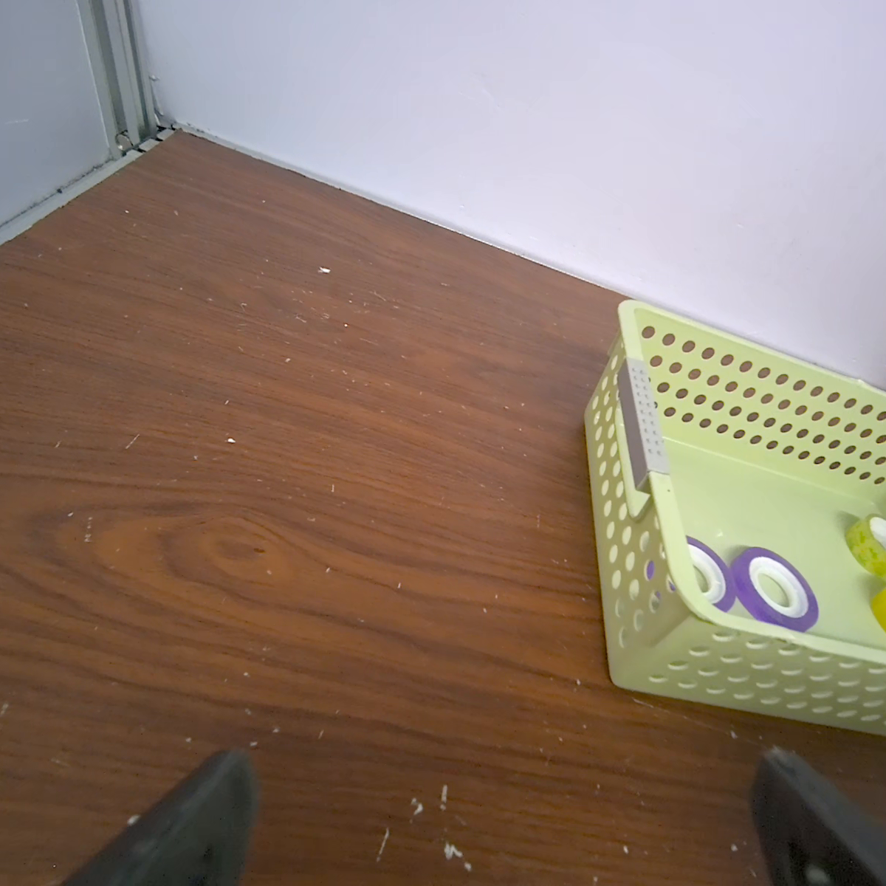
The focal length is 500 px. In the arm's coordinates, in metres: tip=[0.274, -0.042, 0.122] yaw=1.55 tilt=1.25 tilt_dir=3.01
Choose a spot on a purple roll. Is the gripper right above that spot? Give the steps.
Purple roll: at (758, 564)
Where the gripper would land: (400, 860)
Offset right in the image ≈ 0.199 m
Offset up in the image ≈ 0.146 m
Image right, in the arm's axes = (cos(yaw), sin(yaw)) = (cos(1.55), sin(1.55)) = (0.021, 1.000)
Image up, in the arm's axes = (-sin(yaw), cos(yaw)) = (-1.000, 0.021)
Move = offset right · image right + offset up · image up = 0.199 · (0.021, 1.000) + 0.146 · (-1.000, 0.021) = (-0.142, 0.202) m
New position = tip + move = (0.274, -0.042) + (-0.142, 0.202) = (0.132, 0.160) m
Length of the move = √((-0.142)² + 0.202²) = 0.247 m
Lined up (within 0.02 m)? 0.247 ≥ 0.02, so no
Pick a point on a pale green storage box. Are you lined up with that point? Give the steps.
Pale green storage box: at (778, 450)
Where the gripper would land: (400, 860)
Offset right in the image ≈ 0.254 m
Offset up in the image ≈ 0.249 m
Image right, in the arm's axes = (cos(yaw), sin(yaw)) = (cos(1.55), sin(1.55)) = (0.021, 1.000)
Image up, in the arm's axes = (-sin(yaw), cos(yaw)) = (-1.000, 0.021)
Move = offset right · image right + offset up · image up = 0.254 · (0.021, 1.000) + 0.249 · (-1.000, 0.021) = (-0.244, 0.259) m
New position = tip + move = (0.274, -0.042) + (-0.244, 0.259) = (0.030, 0.217) m
Length of the move = √((-0.244)² + 0.259²) = 0.356 m
Lined up (within 0.02 m)? 0.356 ≥ 0.02, so no
